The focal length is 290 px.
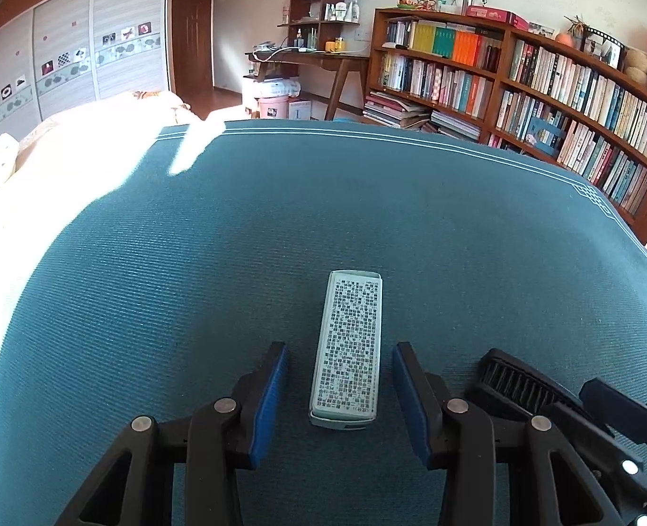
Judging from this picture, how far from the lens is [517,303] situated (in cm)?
14.7

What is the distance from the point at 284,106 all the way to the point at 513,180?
237.1 cm

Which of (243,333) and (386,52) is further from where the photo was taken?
(386,52)

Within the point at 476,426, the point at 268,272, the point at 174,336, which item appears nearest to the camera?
the point at 476,426

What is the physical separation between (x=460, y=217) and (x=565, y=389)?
0.147 m

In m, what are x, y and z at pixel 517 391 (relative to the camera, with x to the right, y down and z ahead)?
(0.085, 0.056, 0.097)

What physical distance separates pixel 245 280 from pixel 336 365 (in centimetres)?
7.8

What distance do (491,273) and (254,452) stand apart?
16.6cm

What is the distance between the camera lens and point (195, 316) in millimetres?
135

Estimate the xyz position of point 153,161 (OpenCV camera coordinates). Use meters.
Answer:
(-0.182, -0.109, 0.259)

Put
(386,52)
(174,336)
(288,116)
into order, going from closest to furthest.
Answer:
(174,336)
(386,52)
(288,116)

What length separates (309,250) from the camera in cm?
17.1

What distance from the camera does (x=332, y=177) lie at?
0.760 feet

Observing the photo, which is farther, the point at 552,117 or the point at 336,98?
the point at 336,98

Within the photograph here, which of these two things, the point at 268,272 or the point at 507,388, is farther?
the point at 268,272

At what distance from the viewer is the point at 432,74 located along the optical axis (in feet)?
3.961

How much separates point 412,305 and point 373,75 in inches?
68.41

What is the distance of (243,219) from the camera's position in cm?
18.9

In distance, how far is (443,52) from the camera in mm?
1098

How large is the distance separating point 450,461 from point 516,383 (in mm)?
67

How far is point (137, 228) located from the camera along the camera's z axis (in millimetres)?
182

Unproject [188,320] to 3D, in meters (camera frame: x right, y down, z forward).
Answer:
(-0.068, 0.028, 0.133)

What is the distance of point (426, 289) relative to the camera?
0.501 ft
